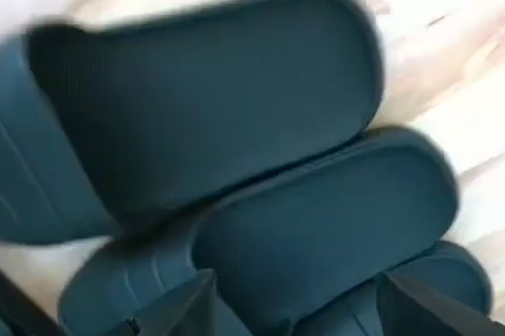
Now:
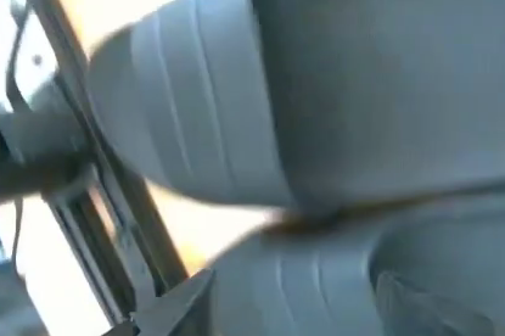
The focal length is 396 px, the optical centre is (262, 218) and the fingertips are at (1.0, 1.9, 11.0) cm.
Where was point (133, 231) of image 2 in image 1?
out of view
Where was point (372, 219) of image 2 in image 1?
[187, 220]
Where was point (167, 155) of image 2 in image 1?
out of view
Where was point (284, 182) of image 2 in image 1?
[107, 212]
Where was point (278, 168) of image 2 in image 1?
[98, 205]
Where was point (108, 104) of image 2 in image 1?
out of view
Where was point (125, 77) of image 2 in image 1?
out of view
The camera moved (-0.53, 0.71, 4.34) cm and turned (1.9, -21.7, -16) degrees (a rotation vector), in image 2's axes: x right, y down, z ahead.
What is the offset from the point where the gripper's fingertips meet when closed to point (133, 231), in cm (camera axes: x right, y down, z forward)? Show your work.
Match in image 1: out of view, so can't triangulate
Depth: about 24.3 cm
Right of the camera = (x - centre x) * depth / focal length = (133 - 262) * 24.3 / 396 = -7.9 cm
Down from the camera = (y - centre y) * depth / focal length = (231 - 218) * 24.3 / 396 = 0.8 cm
Offset = (right, down, depth) - fingertips = (-7.9, 0.8, 24.3) - (1.0, 1.9, 11.0) = (-8.9, -1.1, 13.3) cm
Would closing now pinch that exact spot? no
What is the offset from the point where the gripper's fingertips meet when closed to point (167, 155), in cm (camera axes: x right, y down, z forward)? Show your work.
Match in image 1: out of view, so can't triangulate
Depth: about 17.4 cm
Right of the camera = (x - centre x) * depth / focal length = (167 - 262) * 17.4 / 396 = -4.2 cm
Down from the camera = (y - centre y) * depth / focal length = (155 - 218) * 17.4 / 396 = -2.8 cm
Offset = (right, down, depth) - fingertips = (-4.2, -2.8, 17.4) - (1.0, 1.9, 11.0) = (-5.2, -4.7, 6.4) cm
Would closing now pinch that exact spot? no
